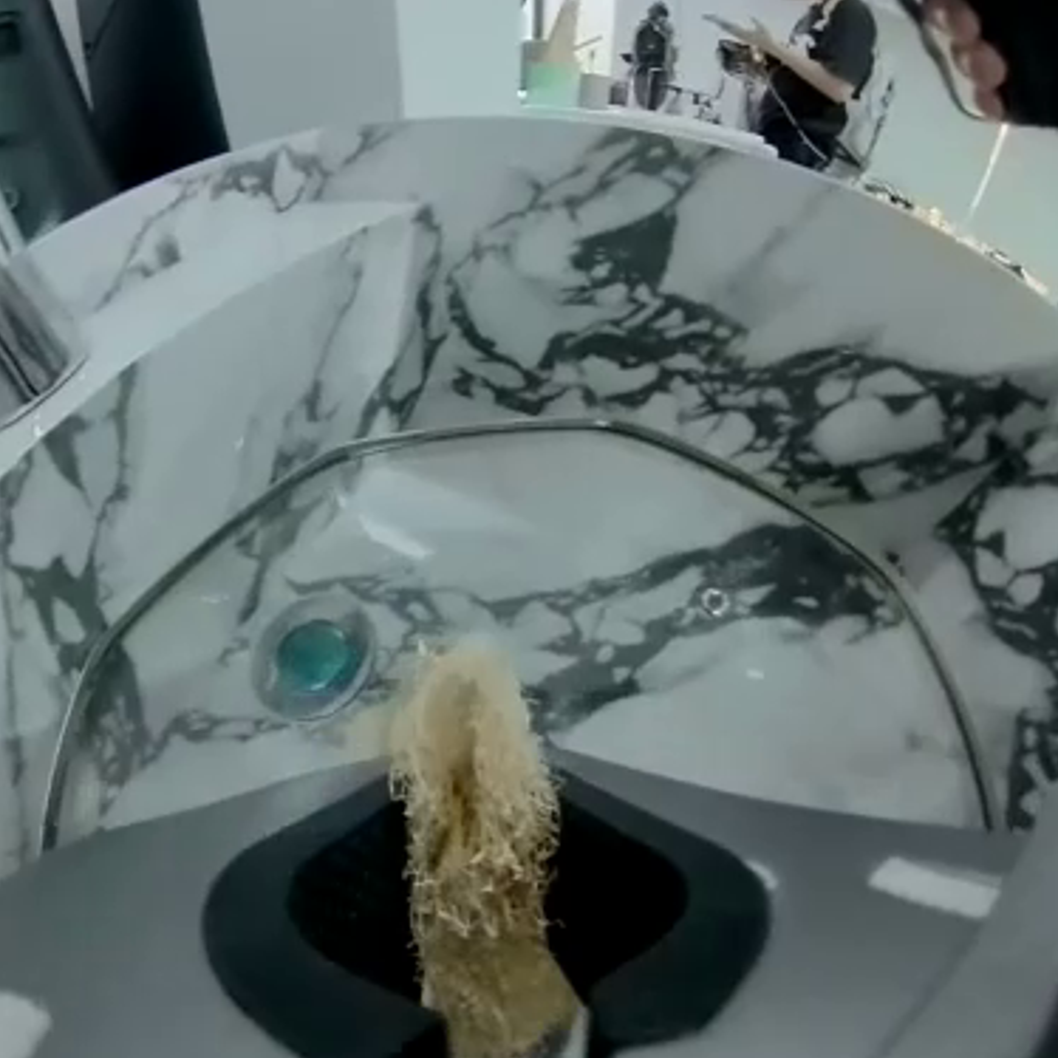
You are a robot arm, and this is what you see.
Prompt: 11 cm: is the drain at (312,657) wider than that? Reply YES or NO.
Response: NO

